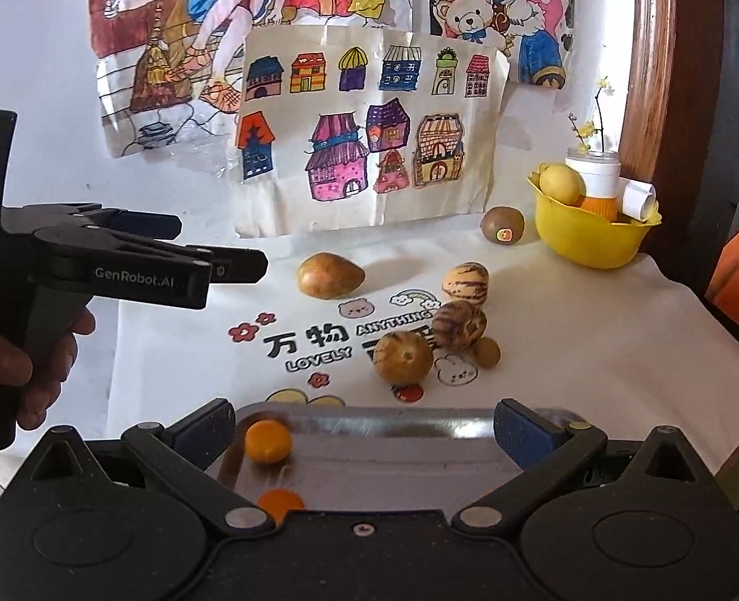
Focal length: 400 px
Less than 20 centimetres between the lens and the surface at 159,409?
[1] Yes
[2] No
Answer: [2] No
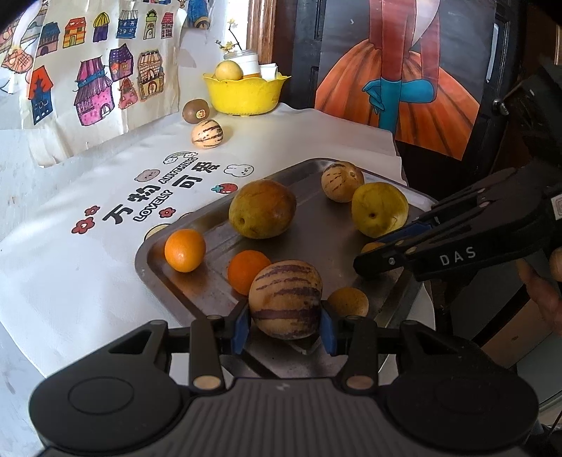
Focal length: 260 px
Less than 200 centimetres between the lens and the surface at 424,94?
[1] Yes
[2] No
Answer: [1] Yes
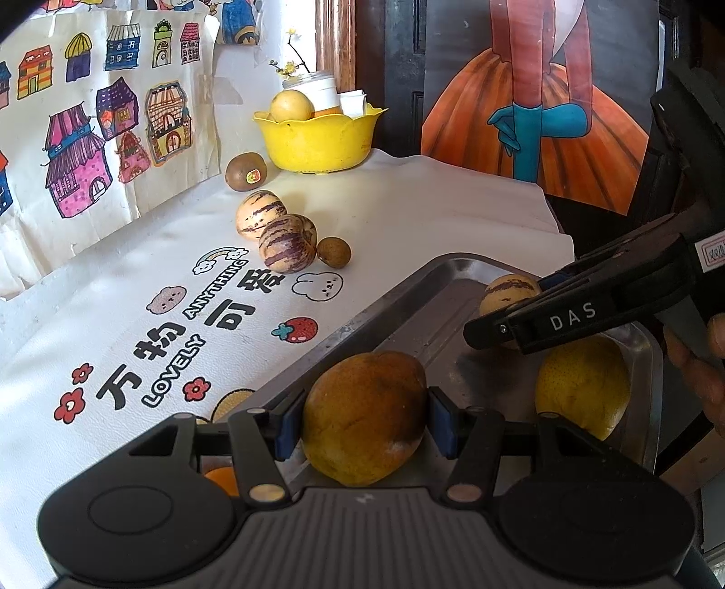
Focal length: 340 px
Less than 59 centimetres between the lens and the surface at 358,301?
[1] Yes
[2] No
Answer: [1] Yes
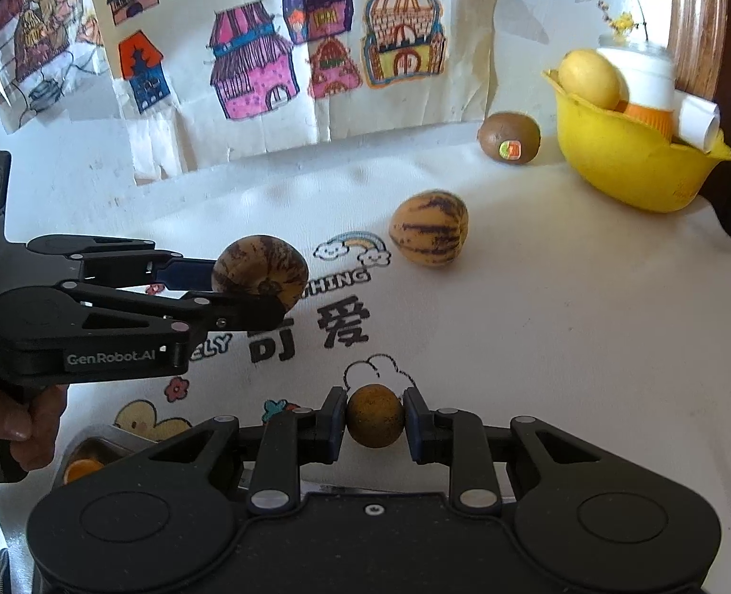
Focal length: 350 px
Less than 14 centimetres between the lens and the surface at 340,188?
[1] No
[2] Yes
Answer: [1] No
